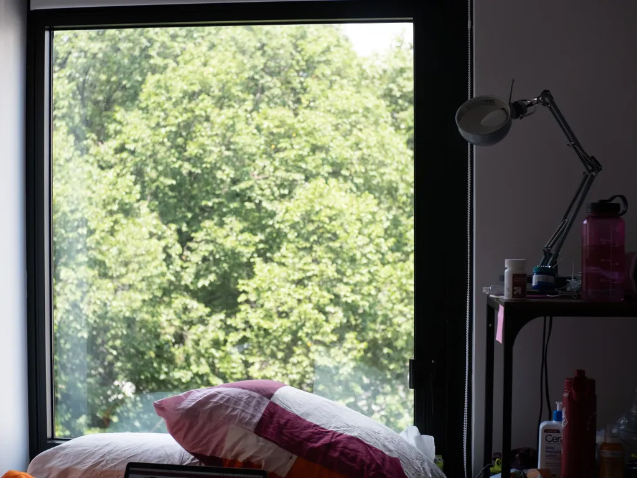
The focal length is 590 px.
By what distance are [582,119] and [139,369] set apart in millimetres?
1594

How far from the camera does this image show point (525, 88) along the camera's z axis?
173 centimetres

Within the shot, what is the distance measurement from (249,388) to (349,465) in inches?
13.7

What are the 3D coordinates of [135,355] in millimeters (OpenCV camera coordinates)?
(-617, 391, 1958)

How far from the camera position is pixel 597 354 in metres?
1.72

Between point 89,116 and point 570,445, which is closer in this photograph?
point 570,445

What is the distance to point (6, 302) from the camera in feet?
6.11

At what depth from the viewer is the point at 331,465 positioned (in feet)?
4.56

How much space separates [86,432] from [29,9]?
145 cm

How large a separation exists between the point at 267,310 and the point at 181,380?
377mm

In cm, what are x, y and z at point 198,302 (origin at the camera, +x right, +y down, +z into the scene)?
(-40, 21, 193)

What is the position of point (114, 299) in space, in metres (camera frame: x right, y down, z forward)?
(-0.69, 0.20, 1.96)

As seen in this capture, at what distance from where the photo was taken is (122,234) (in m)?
1.95

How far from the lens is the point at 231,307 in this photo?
6.31 feet

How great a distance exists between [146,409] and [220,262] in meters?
0.56

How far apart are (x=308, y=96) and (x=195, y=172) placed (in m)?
0.45

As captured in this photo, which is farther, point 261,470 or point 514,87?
point 514,87

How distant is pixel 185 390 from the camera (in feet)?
6.32

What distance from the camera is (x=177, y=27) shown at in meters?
1.92

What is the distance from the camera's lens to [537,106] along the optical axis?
1.72 metres

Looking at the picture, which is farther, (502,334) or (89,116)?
(89,116)
